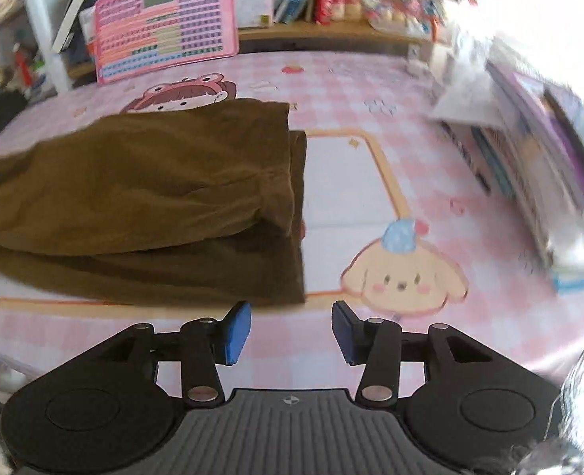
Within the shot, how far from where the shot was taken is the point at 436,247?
0.752 feet

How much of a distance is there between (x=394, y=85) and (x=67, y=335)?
0.528 meters

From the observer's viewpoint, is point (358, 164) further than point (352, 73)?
No

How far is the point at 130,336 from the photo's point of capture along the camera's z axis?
79 mm

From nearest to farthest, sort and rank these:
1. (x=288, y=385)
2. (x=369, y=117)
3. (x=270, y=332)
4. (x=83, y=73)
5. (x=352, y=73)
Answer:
(x=288, y=385)
(x=270, y=332)
(x=369, y=117)
(x=352, y=73)
(x=83, y=73)

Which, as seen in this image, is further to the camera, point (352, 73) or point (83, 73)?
point (83, 73)

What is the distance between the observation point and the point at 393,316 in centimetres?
19.5

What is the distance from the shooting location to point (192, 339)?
81mm

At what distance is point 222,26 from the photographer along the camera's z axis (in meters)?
0.462

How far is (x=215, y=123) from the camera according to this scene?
0.284 meters

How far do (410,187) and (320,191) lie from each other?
0.090 meters

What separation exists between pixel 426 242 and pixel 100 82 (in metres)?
0.662

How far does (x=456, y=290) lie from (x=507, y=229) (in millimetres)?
105

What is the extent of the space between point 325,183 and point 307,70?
0.928 feet

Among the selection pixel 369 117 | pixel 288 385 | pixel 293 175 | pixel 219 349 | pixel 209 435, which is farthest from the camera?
pixel 369 117

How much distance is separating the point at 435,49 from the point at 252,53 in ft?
1.151

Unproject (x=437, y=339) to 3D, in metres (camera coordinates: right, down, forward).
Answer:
(0.044, 0.031, 0.079)

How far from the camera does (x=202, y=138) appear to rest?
0.895 ft

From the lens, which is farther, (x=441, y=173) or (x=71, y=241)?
(x=441, y=173)

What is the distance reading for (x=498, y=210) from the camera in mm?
254

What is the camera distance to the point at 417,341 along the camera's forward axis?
0.085m

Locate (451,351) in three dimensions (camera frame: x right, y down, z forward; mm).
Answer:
(49, 35, 77)

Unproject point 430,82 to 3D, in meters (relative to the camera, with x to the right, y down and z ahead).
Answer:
(0.246, -0.273, 0.432)
